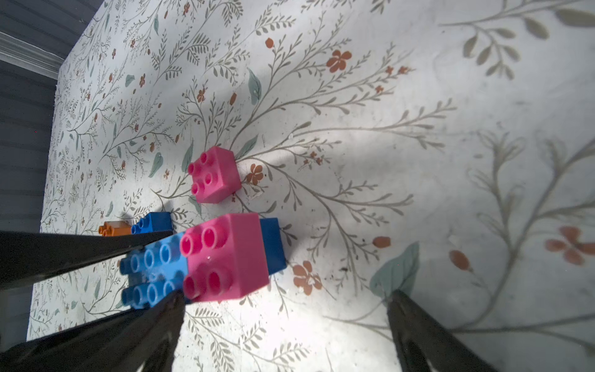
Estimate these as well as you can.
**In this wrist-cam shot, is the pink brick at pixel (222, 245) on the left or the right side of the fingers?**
Pretty sure it's left.

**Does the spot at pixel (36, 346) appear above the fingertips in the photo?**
No.

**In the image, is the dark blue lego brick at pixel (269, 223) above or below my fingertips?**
In the image, the dark blue lego brick at pixel (269, 223) is above the fingertips.

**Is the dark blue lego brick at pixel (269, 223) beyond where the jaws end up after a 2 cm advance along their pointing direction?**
yes

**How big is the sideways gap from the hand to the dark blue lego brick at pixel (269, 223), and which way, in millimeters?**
I'd say 13 mm left.

